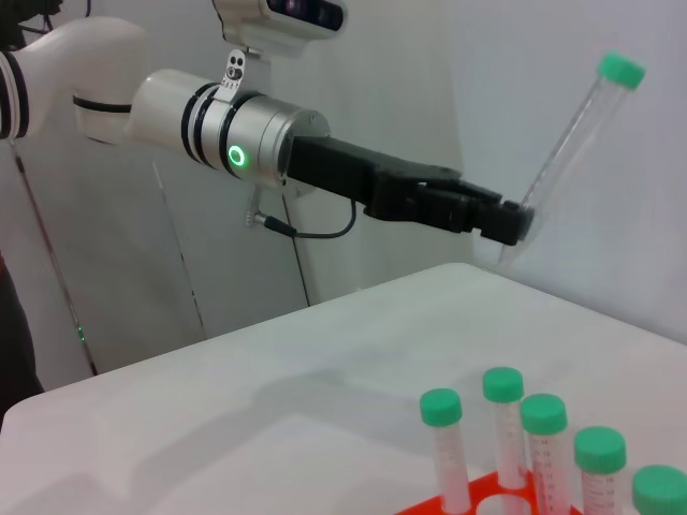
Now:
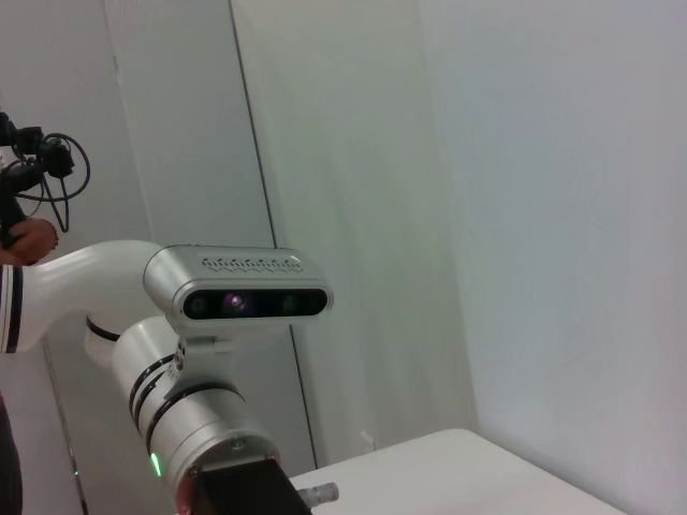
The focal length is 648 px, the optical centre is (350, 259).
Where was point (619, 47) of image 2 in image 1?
out of view
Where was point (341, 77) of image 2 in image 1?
out of view
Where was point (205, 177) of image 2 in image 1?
[184, 34]
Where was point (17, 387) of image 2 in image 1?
[16, 258]
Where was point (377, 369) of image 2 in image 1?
[371, 223]
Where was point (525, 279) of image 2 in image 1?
[524, 103]
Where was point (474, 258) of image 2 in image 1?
[472, 88]
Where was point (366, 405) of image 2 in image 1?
[362, 259]
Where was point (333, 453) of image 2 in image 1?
hidden
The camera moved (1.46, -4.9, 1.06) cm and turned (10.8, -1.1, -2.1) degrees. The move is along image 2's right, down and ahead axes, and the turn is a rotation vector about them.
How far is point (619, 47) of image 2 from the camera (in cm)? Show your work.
In image 1: out of view, so can't triangulate
Estimated depth ≈ 56.0 cm
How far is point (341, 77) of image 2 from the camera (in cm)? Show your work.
In image 1: out of view, so can't triangulate
Estimated depth ≈ 135.5 cm
